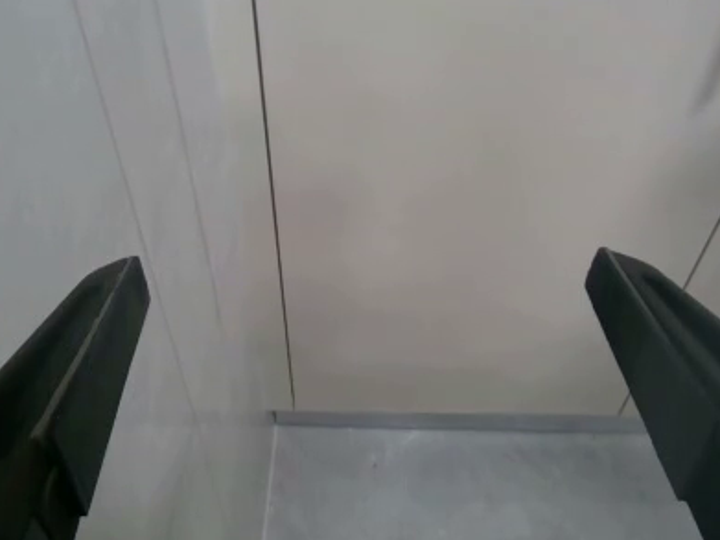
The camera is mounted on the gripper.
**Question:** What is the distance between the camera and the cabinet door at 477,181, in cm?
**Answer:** 49.6 centimeters.

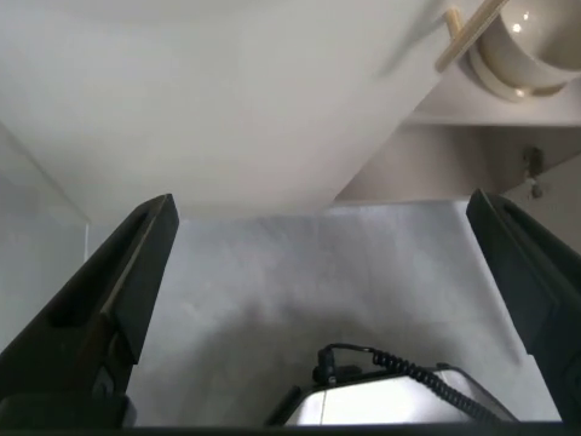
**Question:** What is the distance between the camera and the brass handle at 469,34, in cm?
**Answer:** 26.7 centimeters.

